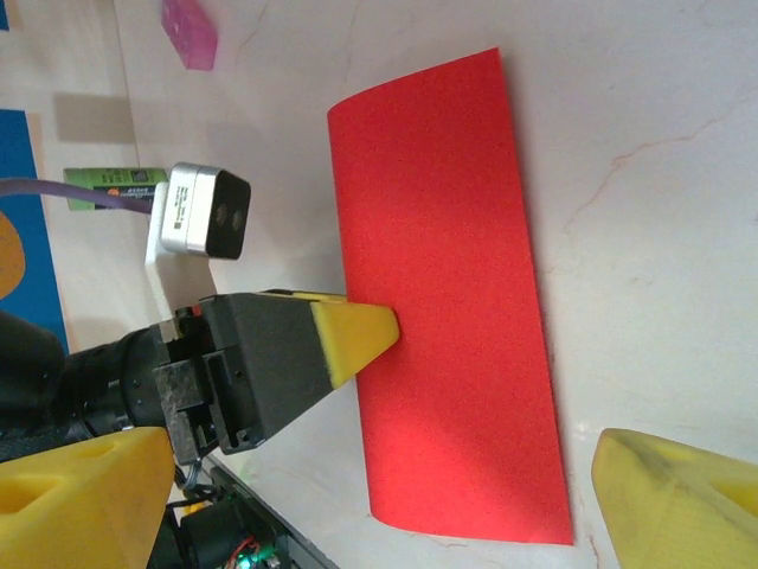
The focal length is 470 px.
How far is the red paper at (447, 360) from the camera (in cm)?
20.3
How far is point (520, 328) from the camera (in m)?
0.182
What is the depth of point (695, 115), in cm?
13.2
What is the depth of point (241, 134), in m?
0.387
